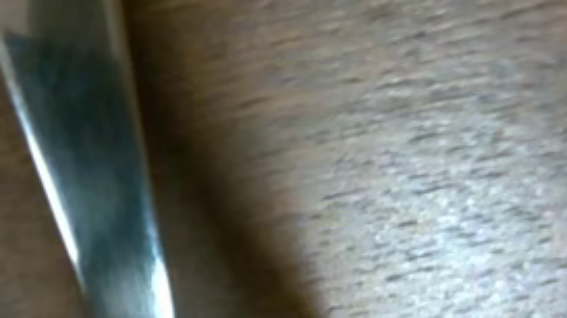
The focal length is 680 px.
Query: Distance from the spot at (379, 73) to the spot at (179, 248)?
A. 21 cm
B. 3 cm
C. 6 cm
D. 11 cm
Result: B. 3 cm
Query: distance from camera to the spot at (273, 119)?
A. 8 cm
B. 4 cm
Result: A. 8 cm
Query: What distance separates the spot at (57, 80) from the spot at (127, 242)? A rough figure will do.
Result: 2 cm
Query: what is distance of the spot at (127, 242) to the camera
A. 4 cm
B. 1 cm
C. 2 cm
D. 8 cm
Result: D. 8 cm
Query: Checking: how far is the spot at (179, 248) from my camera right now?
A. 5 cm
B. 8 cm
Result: B. 8 cm
